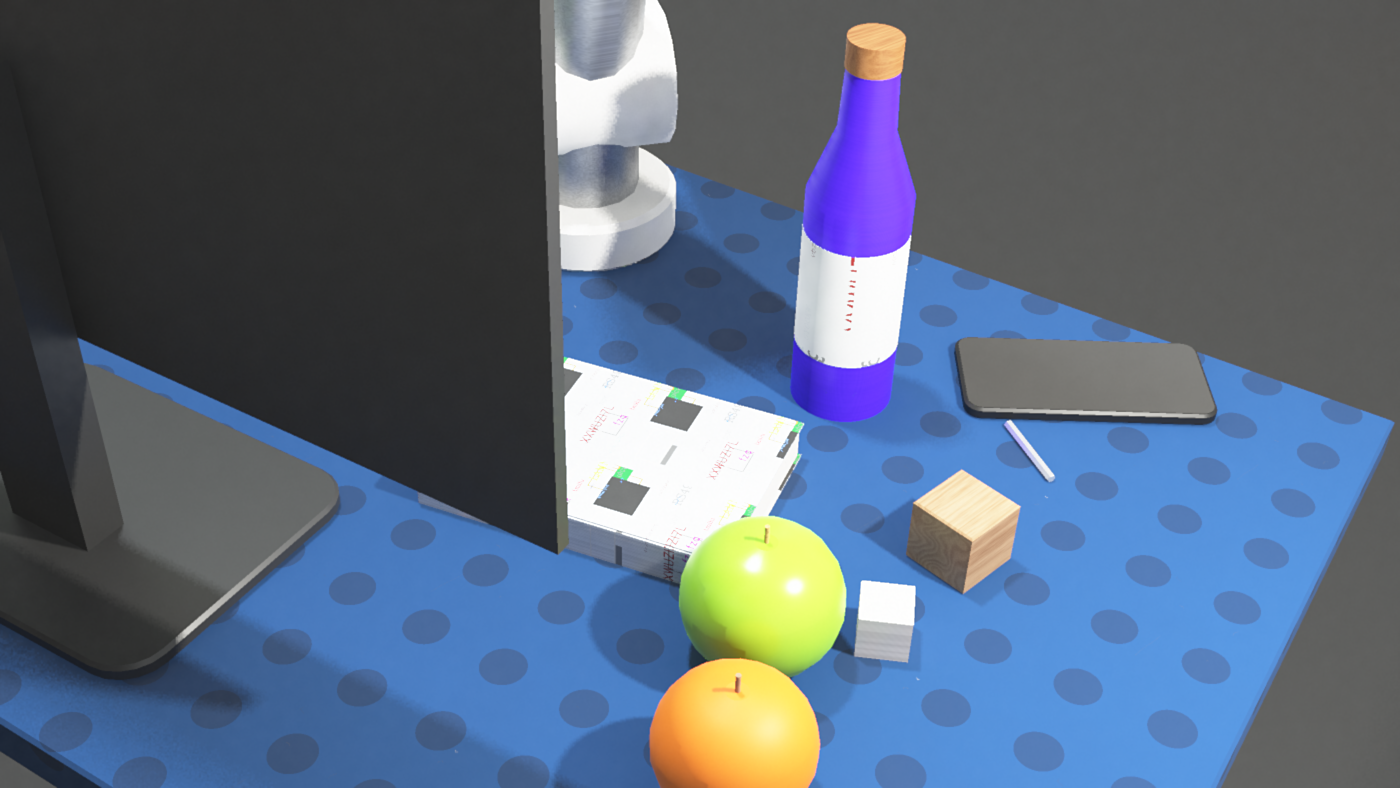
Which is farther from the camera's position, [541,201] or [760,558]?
[760,558]

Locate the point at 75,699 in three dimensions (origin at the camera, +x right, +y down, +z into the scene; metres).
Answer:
(-0.298, 0.146, 0.814)

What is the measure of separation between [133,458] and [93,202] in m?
0.222

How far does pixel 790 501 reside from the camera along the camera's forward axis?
93.8 cm

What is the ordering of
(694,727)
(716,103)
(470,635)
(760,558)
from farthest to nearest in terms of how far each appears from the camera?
1. (716,103)
2. (470,635)
3. (760,558)
4. (694,727)

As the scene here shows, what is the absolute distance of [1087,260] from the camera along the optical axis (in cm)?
237.9

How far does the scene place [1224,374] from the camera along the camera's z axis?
1039 millimetres

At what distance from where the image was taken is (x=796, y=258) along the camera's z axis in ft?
3.688

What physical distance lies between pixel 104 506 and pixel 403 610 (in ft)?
0.540

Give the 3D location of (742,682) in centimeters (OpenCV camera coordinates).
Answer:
(1.8, 12.5, 74.1)

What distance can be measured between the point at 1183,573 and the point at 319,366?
0.465 meters

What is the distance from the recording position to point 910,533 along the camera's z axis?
89.5 centimetres

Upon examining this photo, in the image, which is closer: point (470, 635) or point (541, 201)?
point (541, 201)

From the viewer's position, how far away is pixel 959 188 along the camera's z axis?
99.15 inches

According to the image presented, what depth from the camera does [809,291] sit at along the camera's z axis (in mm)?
951

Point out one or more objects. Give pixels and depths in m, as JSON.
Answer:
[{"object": "cube", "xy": [885, 621], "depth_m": 0.832}, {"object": "block", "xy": [962, 531], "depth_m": 0.865}]

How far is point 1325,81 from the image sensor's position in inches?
110.75

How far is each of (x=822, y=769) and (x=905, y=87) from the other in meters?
2.093
